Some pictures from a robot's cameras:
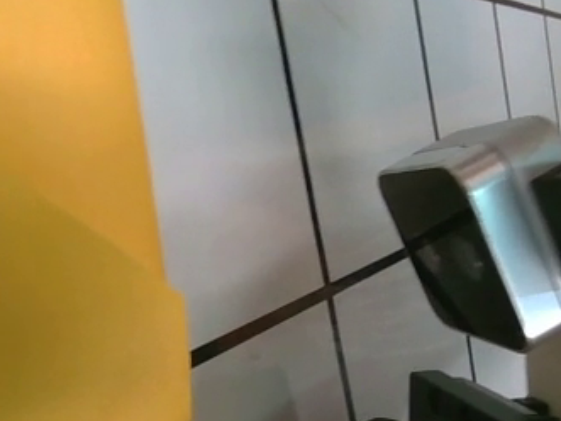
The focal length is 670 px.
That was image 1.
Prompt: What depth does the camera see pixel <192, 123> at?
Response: About 15.9 centimetres.

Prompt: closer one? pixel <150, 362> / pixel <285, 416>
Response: Pixel <150, 362>.

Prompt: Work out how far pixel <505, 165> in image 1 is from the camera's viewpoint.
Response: About 12.6 centimetres.

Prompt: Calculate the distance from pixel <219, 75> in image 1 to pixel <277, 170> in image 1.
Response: About 3.1 centimetres.

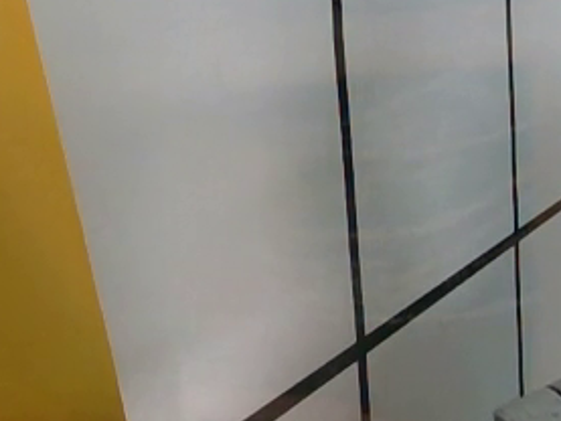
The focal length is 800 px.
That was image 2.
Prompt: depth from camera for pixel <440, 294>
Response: About 20.6 centimetres.

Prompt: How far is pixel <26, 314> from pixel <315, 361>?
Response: About 7.6 centimetres.

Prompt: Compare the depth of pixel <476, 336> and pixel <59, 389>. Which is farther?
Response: Pixel <476, 336>.

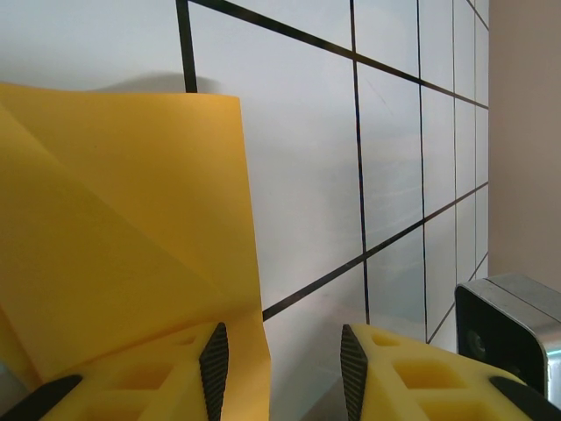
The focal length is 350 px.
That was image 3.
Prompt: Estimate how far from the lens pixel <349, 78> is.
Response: About 16.4 centimetres.

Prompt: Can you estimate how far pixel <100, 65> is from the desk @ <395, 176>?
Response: About 17.4 centimetres.

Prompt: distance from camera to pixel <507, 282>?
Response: About 12.2 centimetres.

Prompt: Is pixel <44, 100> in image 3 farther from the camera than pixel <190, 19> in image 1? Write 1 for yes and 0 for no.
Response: 0

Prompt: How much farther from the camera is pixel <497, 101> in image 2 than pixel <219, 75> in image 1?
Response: 6.4 centimetres.

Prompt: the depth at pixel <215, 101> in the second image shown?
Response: About 12.7 centimetres.

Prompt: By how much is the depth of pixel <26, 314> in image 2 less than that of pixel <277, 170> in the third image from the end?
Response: 9.4 centimetres.

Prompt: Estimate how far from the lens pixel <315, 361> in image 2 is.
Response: About 15.6 centimetres.

